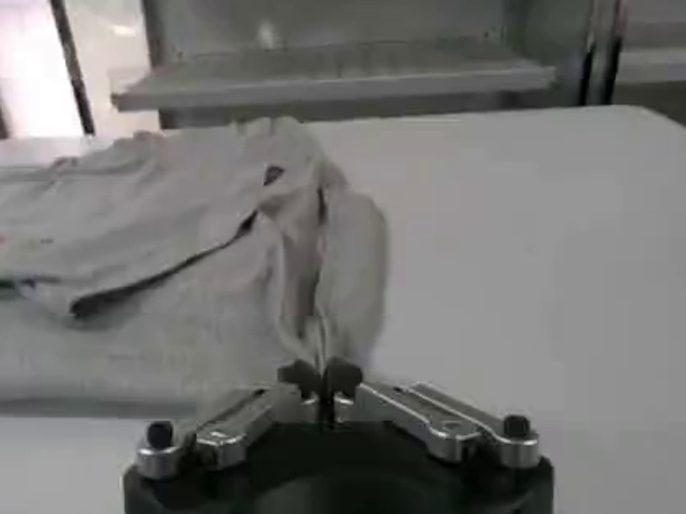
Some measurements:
what depth is the point at x=94, y=221 at
Measure in millimetres.
=> 375
what depth is the point at x=588, y=297 at
Measure in millimetres.
=> 283
what depth is the point at x=290, y=72 at
Measure in millimetres.
=> 1163
